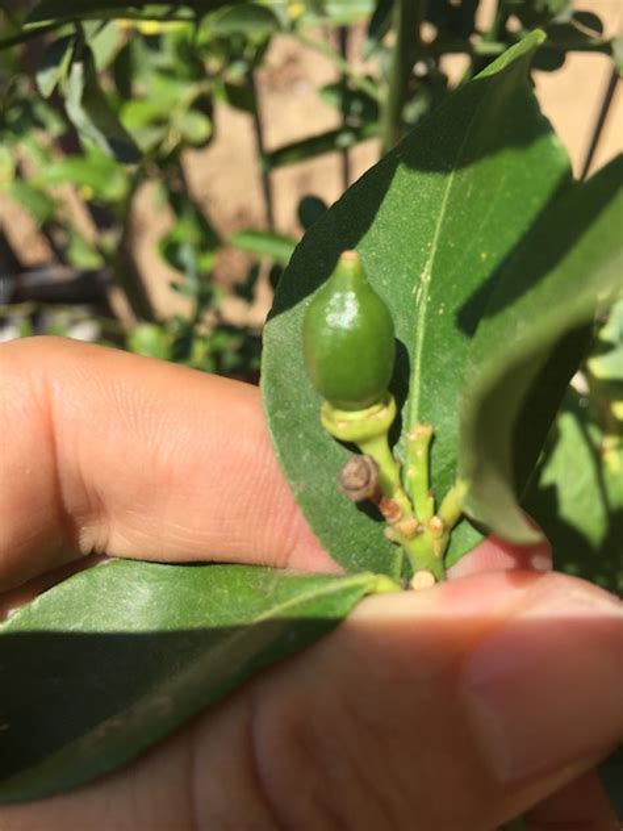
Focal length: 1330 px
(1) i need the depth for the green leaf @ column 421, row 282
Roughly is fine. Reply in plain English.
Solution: I'd estimate 11 centimeters.
